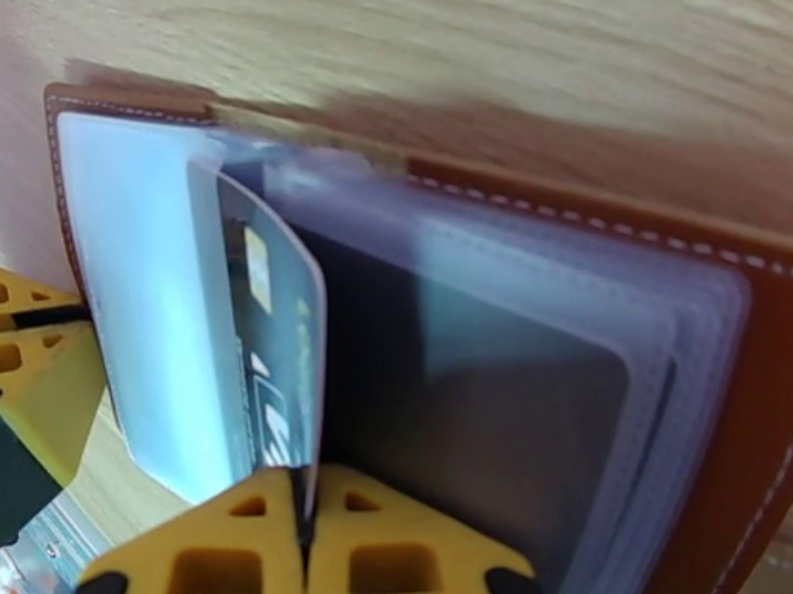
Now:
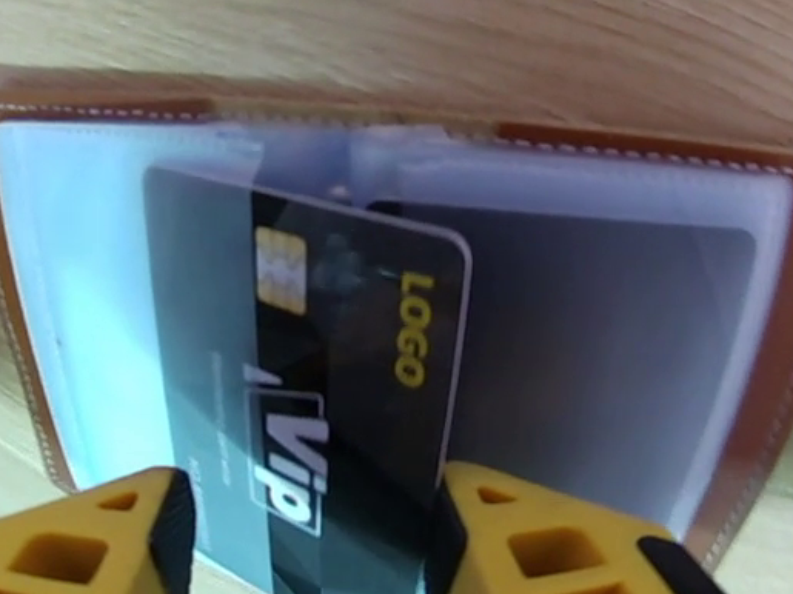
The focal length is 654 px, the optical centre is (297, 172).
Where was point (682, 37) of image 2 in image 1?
out of view
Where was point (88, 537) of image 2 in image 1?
on the gripper
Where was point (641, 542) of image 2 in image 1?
on the gripper
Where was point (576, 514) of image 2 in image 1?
on the gripper
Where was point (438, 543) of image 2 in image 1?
on the gripper
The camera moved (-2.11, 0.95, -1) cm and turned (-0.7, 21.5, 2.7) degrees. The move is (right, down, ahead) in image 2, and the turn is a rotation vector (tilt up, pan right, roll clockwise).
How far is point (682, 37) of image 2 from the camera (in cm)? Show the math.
Match in image 1: out of view, so can't triangulate
Depth by eye ≈ 7.3 cm
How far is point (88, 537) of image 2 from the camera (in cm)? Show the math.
Match in image 1: it moves with the camera, so can't triangulate
Depth by eye ≈ 6.7 cm
